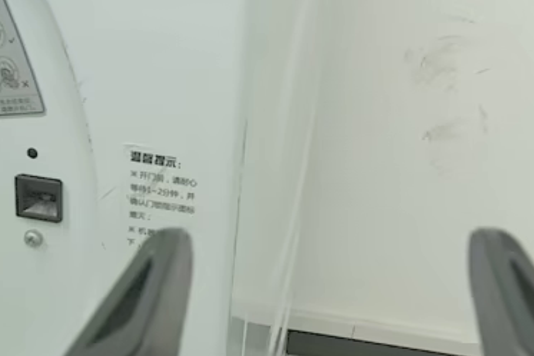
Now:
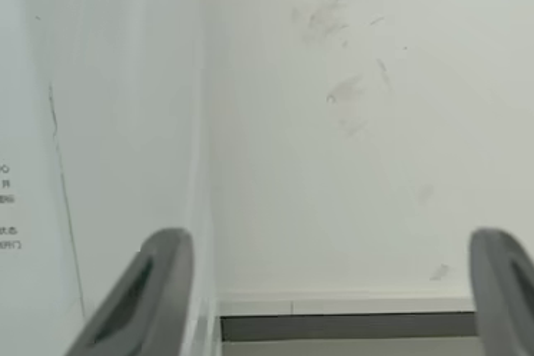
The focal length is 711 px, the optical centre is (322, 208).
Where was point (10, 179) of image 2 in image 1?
[195, 193]
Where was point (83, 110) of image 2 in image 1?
[257, 137]
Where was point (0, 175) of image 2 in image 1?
[187, 187]
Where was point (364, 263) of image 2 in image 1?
[432, 301]
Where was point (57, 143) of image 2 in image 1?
[242, 167]
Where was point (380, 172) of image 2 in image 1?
[463, 215]
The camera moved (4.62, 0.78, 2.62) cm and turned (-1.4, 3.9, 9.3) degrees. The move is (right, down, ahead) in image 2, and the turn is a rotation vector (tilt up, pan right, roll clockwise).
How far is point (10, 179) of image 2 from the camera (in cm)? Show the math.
Match in image 1: (195, 193)
Lens distortion: small
With the camera's turn undone = (195, 193) rotated by (1.4, -3.9, -9.3) degrees = (142, 200)
Shift in x = 142 - 10 = 132 px
Pixels from centre = 142 - 322 = -180 px
Depth = (focal length * move right - pixels from centre * move ahead) / shift = (711 * 4.62 - (-180) * 2.62) / 132 = (3284.82 - (-471.6)) / 132 = 3756.42 / 132 = 28.5 cm
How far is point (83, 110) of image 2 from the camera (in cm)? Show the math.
Match in image 1: (257, 137)
Lens distortion: small
With the camera's turn undone = (257, 137) rotated by (1.4, -3.9, -9.3) degrees = (196, 134)
Shift in x = 196 - 83 = 113 px
Pixels from centre = 196 - 322 = -126 px
Depth = (focal length * move right - pixels from centre * move ahead) / shift = (711 * 4.62 - (-126) * 2.62) / 113 = (3284.82 - (-330.12)) / 113 = 3614.94 / 113 = 32.0 cm
